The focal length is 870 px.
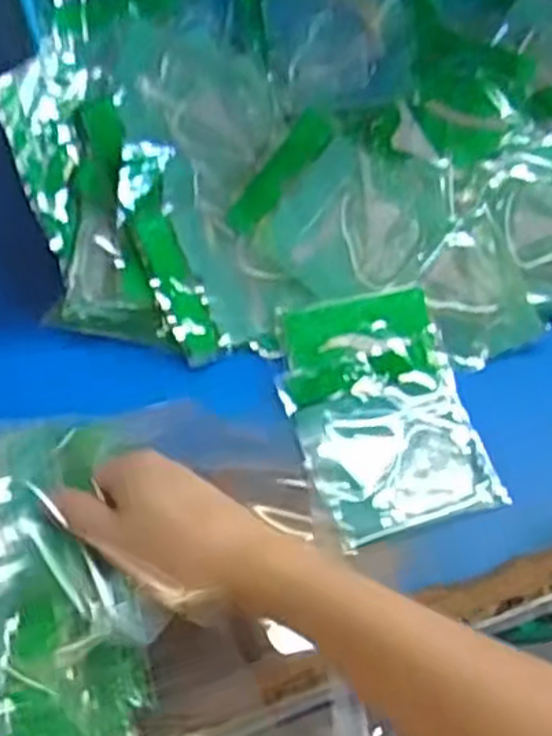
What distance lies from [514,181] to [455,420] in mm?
188

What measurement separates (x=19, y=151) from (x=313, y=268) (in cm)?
20.4

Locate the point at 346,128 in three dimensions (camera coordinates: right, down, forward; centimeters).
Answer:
(5.2, -17.0, 64.2)

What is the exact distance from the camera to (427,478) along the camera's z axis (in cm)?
53.5

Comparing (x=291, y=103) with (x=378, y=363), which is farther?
(x=291, y=103)

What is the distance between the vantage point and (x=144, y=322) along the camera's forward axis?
2.009 ft

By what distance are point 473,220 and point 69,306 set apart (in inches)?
11.33

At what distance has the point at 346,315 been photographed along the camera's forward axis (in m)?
0.607

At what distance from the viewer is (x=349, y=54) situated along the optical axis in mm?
657

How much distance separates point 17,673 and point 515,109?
0.510 meters

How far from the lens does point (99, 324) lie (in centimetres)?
61.7

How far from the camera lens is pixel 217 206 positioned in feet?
2.046

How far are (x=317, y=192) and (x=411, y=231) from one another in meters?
0.071

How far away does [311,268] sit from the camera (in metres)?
0.616

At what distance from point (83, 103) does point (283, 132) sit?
0.137 meters

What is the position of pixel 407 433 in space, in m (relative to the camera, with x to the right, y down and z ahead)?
(0.086, 0.043, 0.561)

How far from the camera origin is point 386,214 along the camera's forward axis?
0.629m

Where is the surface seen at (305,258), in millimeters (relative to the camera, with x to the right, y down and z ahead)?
(21, -75, 618)

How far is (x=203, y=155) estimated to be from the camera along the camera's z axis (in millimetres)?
630
